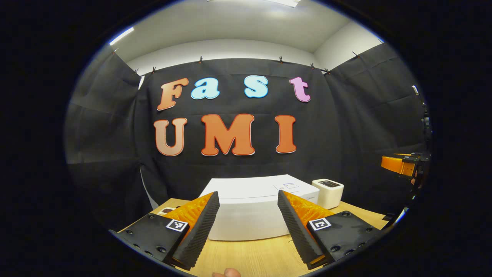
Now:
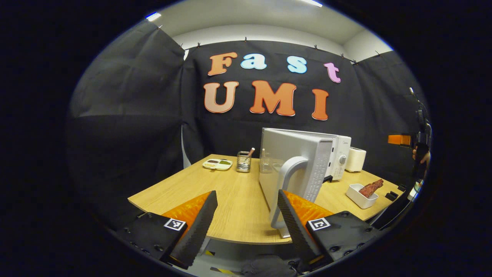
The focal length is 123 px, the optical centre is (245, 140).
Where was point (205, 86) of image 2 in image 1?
[155, 124]
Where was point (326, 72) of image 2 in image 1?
[293, 90]
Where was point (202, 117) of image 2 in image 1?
[158, 159]
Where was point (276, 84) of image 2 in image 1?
[229, 117]
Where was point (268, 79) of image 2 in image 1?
[220, 111]
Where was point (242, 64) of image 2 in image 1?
[192, 94]
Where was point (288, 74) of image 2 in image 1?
[244, 101]
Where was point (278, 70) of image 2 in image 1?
[233, 97]
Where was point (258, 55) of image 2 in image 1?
[211, 80]
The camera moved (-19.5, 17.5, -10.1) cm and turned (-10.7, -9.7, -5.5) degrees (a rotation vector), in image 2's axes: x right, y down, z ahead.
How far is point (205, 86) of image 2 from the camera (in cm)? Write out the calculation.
Match in image 1: (155, 124)
Lens distortion: too large to triangulate
Estimated depth: about 94.3 cm
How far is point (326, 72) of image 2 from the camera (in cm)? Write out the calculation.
Match in image 1: (293, 90)
Lens distortion: too large to triangulate
Estimated depth: about 79.6 cm
